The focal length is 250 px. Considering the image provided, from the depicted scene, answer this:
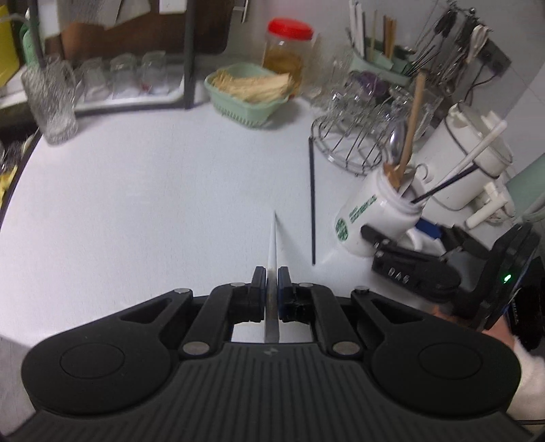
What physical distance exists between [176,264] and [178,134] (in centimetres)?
22.7

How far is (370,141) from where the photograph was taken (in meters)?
0.494

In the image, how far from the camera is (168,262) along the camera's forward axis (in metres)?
0.287

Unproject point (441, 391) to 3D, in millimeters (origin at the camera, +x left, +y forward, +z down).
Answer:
(-38, 37, 39)

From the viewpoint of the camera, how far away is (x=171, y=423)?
3.3cm

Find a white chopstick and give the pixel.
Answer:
[273, 238]

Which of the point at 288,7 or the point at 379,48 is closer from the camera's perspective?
the point at 288,7

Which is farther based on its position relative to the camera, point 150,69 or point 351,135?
point 351,135

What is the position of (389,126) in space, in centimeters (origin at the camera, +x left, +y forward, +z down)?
(-22.9, 44.2, -17.3)

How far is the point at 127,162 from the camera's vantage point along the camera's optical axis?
1.129 feet

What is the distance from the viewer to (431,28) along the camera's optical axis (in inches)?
16.55

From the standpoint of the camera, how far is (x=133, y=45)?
0.354m

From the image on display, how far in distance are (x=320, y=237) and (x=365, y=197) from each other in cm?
9.1

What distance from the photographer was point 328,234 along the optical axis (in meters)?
0.359

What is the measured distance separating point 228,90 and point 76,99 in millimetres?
311

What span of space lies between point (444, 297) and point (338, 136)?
383 mm

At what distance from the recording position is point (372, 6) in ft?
1.301

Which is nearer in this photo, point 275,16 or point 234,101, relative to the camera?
point 234,101

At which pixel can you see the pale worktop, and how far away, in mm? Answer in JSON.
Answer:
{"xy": [153, 190], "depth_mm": 331}
